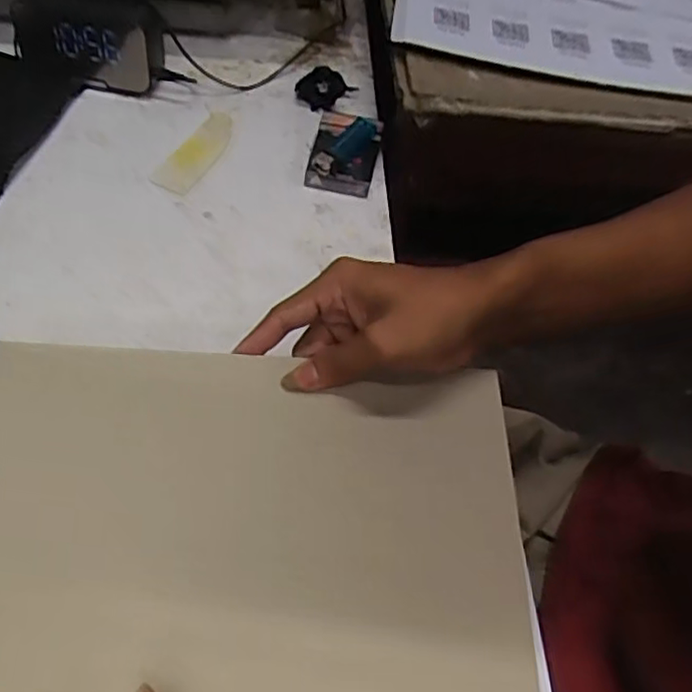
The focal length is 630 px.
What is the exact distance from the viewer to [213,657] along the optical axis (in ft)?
0.953

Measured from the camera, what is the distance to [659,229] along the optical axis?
0.415 meters

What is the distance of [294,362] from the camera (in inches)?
14.92

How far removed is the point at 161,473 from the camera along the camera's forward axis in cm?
33.7

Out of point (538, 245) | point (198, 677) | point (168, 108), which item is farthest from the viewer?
point (168, 108)

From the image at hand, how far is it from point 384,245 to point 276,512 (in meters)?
0.304

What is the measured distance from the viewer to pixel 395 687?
29.6 cm

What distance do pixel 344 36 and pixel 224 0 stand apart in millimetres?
148

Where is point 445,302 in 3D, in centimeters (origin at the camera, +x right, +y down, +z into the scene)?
(5.0, -2.0, 34.8)

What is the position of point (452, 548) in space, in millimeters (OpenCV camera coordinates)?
(56, 111, 337)

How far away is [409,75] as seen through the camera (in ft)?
1.872

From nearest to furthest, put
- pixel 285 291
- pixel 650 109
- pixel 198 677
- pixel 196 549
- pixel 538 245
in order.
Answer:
pixel 198 677 → pixel 196 549 → pixel 538 245 → pixel 285 291 → pixel 650 109

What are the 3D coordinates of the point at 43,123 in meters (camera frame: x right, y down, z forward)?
(-0.308, -0.220, 0.624)

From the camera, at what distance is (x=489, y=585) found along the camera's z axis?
0.330 m

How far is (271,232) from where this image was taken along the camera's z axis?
565mm

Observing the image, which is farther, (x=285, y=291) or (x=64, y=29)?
(x=64, y=29)

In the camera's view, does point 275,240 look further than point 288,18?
No

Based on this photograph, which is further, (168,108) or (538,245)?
(168,108)

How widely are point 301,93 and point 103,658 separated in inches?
22.68

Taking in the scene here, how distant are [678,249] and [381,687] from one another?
1.001 ft

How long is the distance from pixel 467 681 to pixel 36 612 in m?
0.221

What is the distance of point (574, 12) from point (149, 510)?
60.9 cm

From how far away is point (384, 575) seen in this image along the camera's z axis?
1.062 feet
